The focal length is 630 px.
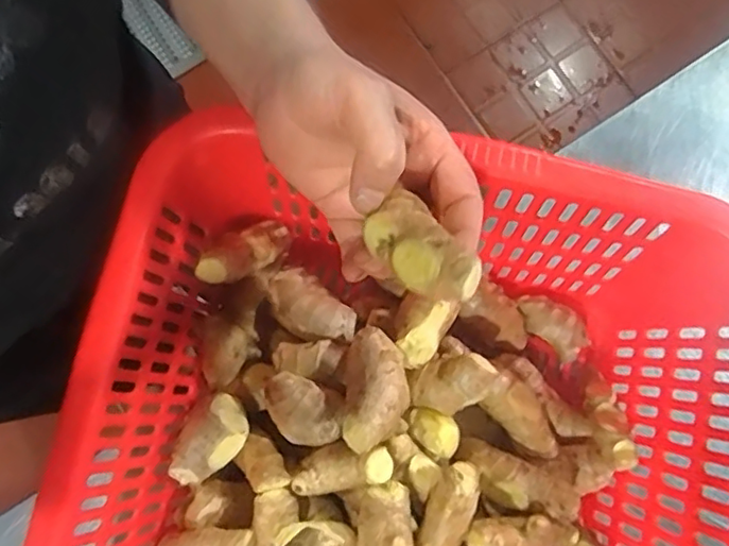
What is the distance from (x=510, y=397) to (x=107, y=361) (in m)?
0.230

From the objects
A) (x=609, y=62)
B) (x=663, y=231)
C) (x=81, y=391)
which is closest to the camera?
(x=81, y=391)

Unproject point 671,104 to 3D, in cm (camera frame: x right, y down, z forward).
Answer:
(22.9, -12.6, 47.6)

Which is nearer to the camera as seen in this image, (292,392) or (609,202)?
(609,202)

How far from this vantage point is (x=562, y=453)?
0.394 meters

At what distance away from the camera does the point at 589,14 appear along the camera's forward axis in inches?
53.59

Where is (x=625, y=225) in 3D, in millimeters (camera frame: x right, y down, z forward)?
(139, -25, 340)

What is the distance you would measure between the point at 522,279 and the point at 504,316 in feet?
0.104

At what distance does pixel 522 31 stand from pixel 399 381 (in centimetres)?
121.7

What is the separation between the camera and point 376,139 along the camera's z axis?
0.252m

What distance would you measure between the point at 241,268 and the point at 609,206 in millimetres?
208

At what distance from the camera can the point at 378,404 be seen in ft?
1.135

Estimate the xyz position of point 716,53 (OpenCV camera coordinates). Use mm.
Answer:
(268, -167, 485)

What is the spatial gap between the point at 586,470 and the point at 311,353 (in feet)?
0.593

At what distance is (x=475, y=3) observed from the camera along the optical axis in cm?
144.8

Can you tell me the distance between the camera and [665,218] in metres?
0.328

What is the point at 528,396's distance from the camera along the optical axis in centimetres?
39.3

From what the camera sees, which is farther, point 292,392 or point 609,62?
point 609,62

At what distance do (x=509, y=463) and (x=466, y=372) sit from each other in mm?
61

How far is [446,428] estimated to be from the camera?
0.376 meters

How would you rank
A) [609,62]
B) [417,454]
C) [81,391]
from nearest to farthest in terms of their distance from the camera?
[81,391] → [417,454] → [609,62]

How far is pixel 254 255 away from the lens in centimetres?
38.5

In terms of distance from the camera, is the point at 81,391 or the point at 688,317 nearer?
the point at 81,391
